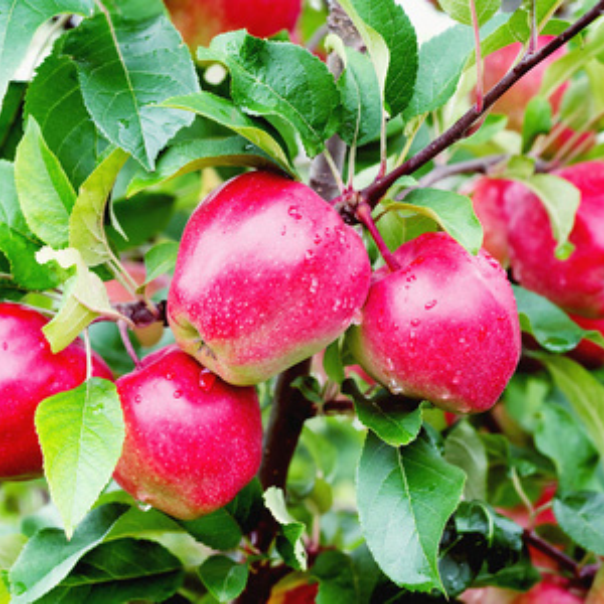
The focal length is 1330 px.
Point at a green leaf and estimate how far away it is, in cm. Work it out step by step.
Position in the image: (405, 508)
Endpoints: (401, 447), (413, 588)
Size in pixels = sqrt((413 - 401)**2 + (588 - 447)**2) = 142 px
Actual size ~ 5.5 cm
Depth = focal length * actual size / size in pixels = 1330 * 5.5 / 142 = 51.5 cm
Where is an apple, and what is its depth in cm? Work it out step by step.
Position in the image: (264, 278)
Endpoints: (206, 365), (321, 198)
Size in pixels = sqrt((321 - 206)**2 + (365 - 198)**2) = 203 px
Actual size ~ 7.6 cm
Depth = focal length * actual size / size in pixels = 1330 * 7.6 / 203 = 49.8 cm
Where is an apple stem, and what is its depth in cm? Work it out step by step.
Position in the image: (375, 234)
Endpoints: (359, 202), (395, 268)
Size in pixels = sqrt((395 - 359)**2 + (268 - 202)**2) = 75 px
Actual size ~ 3.0 cm
Depth = focal length * actual size / size in pixels = 1330 * 3.0 / 75 = 53.2 cm
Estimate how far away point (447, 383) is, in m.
0.52
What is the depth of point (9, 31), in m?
0.52
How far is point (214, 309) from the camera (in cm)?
49.7
